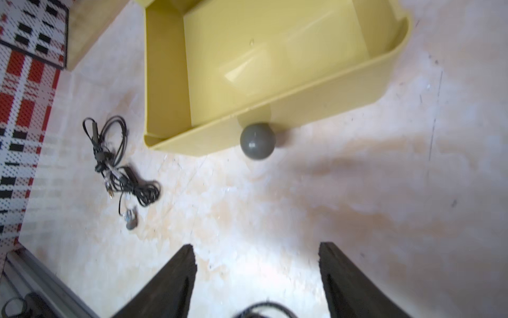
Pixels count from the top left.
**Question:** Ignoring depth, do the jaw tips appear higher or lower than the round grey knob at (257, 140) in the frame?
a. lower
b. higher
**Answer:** a

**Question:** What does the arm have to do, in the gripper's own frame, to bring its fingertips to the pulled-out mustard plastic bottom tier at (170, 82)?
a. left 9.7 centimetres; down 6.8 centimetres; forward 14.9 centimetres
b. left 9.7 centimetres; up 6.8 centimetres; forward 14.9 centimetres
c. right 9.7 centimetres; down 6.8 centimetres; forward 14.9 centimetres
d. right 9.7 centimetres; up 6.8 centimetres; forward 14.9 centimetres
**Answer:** b

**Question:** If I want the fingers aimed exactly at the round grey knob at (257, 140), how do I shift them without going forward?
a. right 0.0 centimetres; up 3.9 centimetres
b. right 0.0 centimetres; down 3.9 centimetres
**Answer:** a

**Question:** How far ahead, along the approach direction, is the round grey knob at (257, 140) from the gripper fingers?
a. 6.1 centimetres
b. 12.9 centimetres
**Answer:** a

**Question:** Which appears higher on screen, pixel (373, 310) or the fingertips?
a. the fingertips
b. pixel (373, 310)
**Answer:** a

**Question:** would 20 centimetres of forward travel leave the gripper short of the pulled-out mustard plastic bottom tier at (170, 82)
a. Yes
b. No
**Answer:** b

